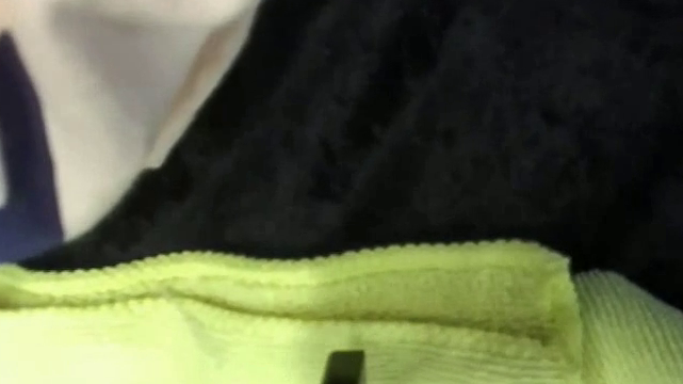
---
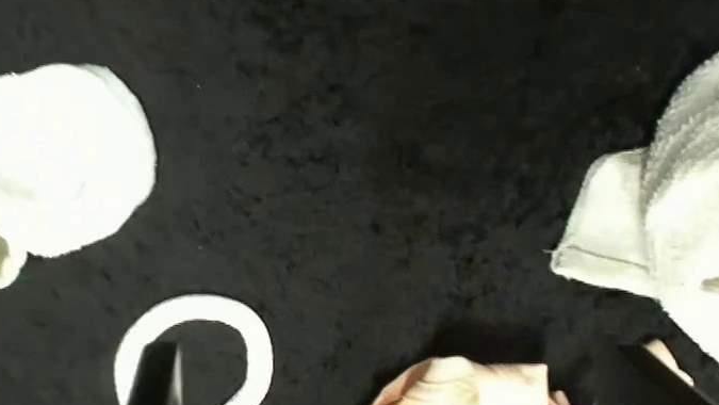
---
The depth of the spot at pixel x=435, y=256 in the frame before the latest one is 164 millimetres.
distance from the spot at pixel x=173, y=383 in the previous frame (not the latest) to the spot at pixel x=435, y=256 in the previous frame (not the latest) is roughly 67 millimetres
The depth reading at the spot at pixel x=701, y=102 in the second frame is 384 millimetres.
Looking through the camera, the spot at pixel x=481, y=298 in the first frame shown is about 162 millimetres away.
